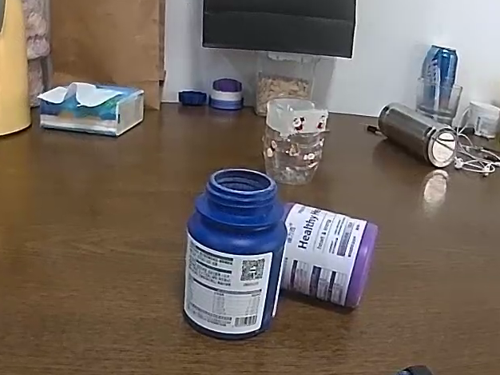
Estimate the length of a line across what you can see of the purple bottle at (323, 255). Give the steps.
Actual size: about 6.3 cm
Edges: (312, 300), (334, 212)
Size in the image = sqrt((334 - 312)^2 + (300 - 212)^2) = 91 px
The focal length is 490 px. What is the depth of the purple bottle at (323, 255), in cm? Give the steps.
Distance from the camera = focal length * actual size / size in the image = 490 * 6.3 / 91 = 33.9 cm
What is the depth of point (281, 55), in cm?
77.1
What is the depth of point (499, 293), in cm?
35.9
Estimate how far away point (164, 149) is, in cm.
65.4
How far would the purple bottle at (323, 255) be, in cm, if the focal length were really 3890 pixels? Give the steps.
Distance from the camera = focal length * actual size / size in the image = 3890 * 6.3 / 91 = 269.3 cm
